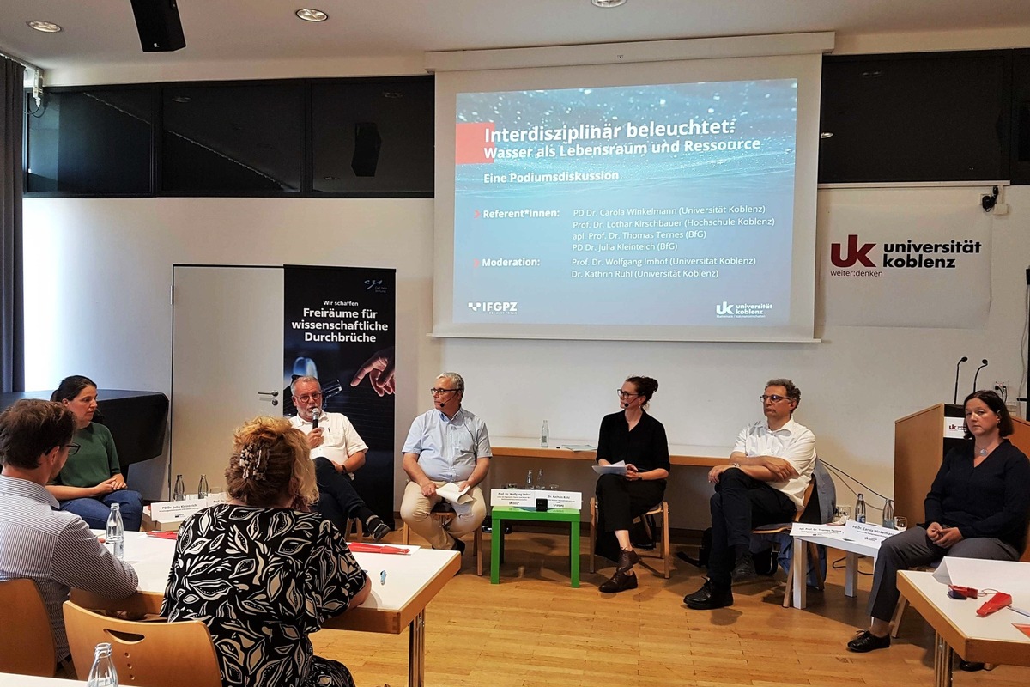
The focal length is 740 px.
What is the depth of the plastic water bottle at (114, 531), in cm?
237.9
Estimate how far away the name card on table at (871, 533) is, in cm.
357.6
